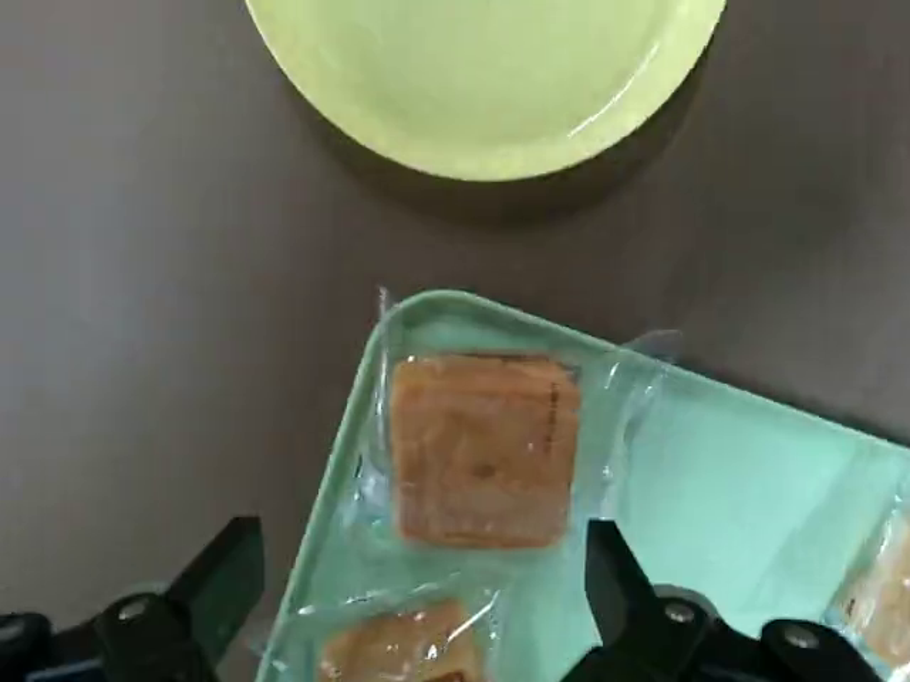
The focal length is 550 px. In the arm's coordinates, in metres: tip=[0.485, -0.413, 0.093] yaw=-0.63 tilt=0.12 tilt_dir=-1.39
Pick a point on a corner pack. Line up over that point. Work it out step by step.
Corner pack: at (482, 448)
Where the gripper would land: (425, 451)
Error right in the picture ≈ 0.022 m
Error up in the picture ≈ 0.001 m
Picture right, in the arm's axes = (cos(yaw), sin(yaw)) = (cos(-0.63), sin(-0.63)) = (0.808, -0.589)
Picture up, in the arm's axes = (-sin(yaw), cos(yaw)) = (0.589, 0.808)
Move = error right × picture right + error up × picture up = 0.022 × (0.808, -0.589) + 0.001 × (0.589, 0.808) = (0.018, -0.012) m
Target = tip + move = (0.485, -0.413) + (0.018, -0.012) = (0.503, -0.425) m
Length of the move = √(0.018² + (-0.012)²) = 0.022 m
Already lined up (within 0.02 m)? 0.022 ≥ 0.02, so no
